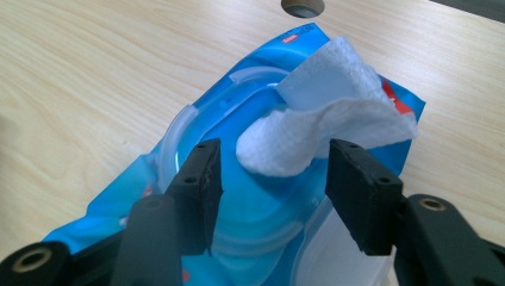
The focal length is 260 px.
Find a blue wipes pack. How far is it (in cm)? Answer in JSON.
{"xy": [279, 227], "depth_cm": 12.1}
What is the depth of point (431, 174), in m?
0.194
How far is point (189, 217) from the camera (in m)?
0.072
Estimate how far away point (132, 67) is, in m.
0.242
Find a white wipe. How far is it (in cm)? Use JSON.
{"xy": [341, 106], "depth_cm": 9.2}
